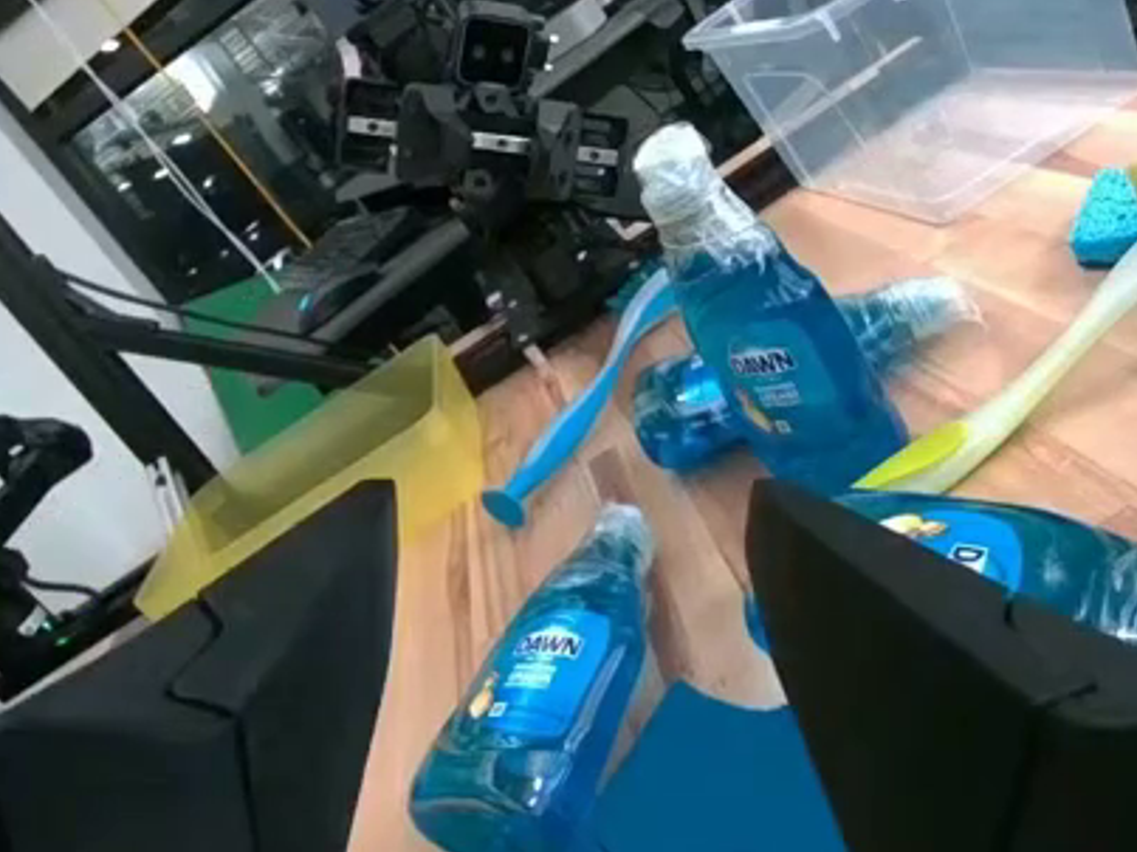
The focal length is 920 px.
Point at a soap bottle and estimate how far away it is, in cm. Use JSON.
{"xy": [517, 760], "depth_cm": 30.9}
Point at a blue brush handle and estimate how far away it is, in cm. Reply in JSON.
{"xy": [560, 449], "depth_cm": 56.2}
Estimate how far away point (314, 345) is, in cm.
90.4
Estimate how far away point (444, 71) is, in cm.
61.8
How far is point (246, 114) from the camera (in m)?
3.294
